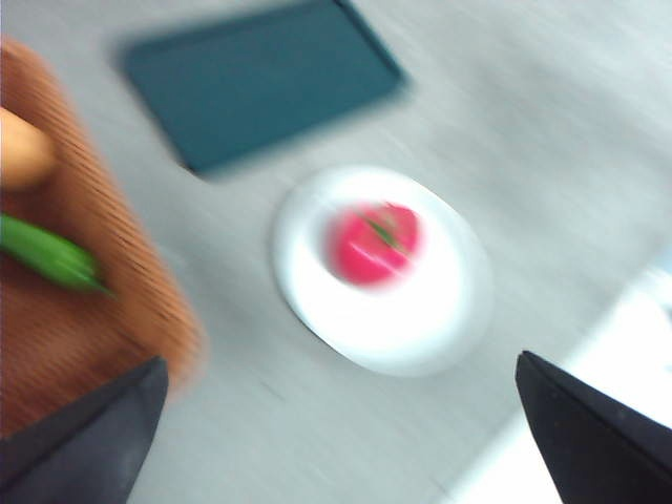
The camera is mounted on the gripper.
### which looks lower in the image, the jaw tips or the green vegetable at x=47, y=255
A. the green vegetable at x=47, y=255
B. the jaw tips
B

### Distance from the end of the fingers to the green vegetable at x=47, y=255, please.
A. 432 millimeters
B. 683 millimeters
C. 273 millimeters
C

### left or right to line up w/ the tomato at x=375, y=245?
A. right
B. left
A

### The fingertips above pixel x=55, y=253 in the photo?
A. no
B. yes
A

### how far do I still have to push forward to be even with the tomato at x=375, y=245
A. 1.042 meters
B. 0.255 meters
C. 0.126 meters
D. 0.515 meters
B

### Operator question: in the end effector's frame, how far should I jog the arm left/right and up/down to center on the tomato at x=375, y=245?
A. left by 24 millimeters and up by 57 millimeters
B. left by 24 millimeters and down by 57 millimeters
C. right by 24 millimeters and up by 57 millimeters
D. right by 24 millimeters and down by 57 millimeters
D

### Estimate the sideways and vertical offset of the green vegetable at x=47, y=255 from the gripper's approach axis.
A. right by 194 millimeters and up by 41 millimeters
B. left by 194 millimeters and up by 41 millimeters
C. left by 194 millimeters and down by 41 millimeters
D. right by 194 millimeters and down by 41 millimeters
C

